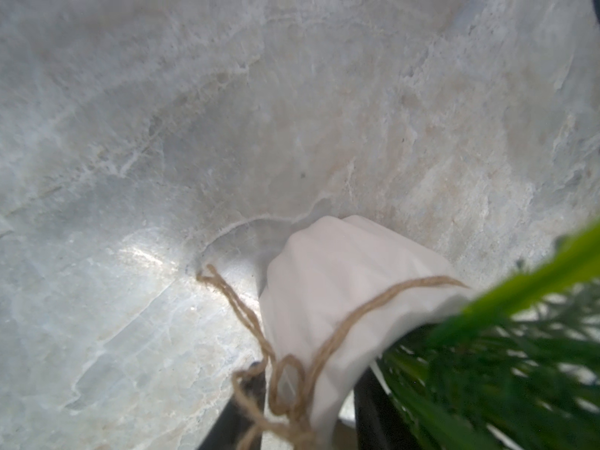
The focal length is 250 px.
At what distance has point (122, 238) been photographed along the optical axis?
0.380 feet

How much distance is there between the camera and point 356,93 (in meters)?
0.127

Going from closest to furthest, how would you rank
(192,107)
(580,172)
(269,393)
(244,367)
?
(269,393)
(192,107)
(244,367)
(580,172)

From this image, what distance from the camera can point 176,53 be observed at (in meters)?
0.103

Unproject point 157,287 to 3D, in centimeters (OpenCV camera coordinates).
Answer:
(-7.0, 2.9, 12.6)

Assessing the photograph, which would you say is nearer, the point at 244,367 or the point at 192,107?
the point at 192,107

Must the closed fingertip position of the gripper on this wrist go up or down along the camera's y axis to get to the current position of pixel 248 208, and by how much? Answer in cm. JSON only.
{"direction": "up", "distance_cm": 5.9}

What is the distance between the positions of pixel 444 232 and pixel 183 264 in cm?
16.2

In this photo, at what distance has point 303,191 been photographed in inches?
5.22

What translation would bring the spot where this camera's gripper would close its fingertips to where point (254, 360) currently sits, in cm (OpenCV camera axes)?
(-3.1, 2.6, 6.0)

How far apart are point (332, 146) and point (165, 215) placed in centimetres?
8.6

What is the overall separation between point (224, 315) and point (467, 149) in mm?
173

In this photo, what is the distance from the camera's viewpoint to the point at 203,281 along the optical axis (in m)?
0.132

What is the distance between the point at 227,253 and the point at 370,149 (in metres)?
0.092

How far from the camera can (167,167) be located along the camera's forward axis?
11.3 centimetres

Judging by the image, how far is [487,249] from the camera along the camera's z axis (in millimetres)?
187

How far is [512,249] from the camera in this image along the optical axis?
0.197 metres

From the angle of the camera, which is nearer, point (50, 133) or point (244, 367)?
point (50, 133)

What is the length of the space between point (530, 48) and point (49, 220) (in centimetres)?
26.2

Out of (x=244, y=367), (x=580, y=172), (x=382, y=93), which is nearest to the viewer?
(x=382, y=93)

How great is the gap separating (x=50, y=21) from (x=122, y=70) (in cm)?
2.3

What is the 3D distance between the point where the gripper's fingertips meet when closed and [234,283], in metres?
0.061

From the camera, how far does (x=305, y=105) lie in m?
0.122

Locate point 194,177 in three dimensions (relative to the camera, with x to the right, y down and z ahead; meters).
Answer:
(-0.048, -0.020, 0.117)

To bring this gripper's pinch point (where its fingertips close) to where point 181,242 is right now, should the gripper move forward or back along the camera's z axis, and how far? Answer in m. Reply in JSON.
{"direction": "forward", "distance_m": 0.029}

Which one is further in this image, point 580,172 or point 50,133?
point 580,172

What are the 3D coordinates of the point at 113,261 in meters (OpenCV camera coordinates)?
(-0.085, 0.016, 0.118)
